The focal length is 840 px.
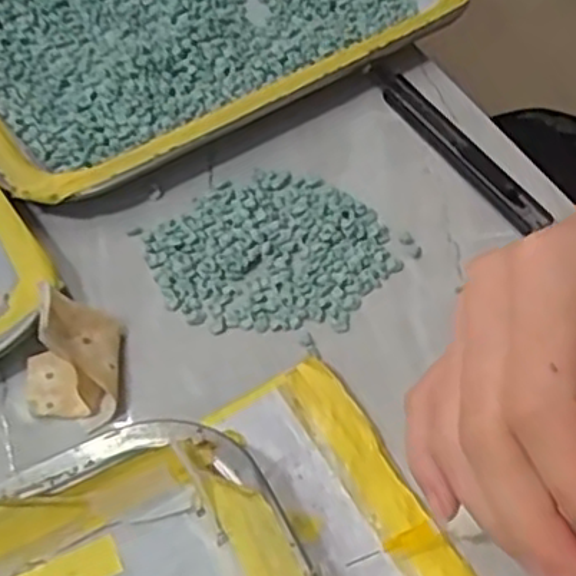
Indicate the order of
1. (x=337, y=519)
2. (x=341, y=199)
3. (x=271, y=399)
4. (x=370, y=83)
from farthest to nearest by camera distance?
(x=370, y=83) > (x=341, y=199) > (x=271, y=399) > (x=337, y=519)

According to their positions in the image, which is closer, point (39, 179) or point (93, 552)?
point (93, 552)

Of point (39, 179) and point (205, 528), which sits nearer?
point (205, 528)

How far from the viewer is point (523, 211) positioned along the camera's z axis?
1.213 ft

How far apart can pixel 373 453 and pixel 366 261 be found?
0.311ft

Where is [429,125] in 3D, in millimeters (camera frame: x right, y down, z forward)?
(72, -82, 419)

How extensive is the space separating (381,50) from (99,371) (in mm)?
220

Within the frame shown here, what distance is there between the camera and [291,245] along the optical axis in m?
0.380

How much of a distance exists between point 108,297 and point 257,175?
0.091 m

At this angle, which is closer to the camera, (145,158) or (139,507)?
(139,507)

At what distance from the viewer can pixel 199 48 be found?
46.1 cm

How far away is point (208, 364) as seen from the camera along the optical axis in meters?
0.353

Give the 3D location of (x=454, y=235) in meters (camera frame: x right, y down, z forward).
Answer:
(0.076, -0.024, 0.376)

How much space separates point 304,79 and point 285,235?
0.306 feet

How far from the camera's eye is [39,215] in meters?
0.410

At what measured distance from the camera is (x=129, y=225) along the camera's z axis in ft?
1.318

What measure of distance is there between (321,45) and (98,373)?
0.225 m

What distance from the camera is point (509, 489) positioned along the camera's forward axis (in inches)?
7.58

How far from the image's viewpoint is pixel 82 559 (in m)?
0.300

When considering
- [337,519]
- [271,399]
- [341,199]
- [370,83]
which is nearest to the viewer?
[337,519]

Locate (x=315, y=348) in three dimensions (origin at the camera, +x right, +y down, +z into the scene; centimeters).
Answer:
(1.2, 2.5, 34.7)

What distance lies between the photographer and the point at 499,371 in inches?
7.79

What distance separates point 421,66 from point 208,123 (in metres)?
0.126
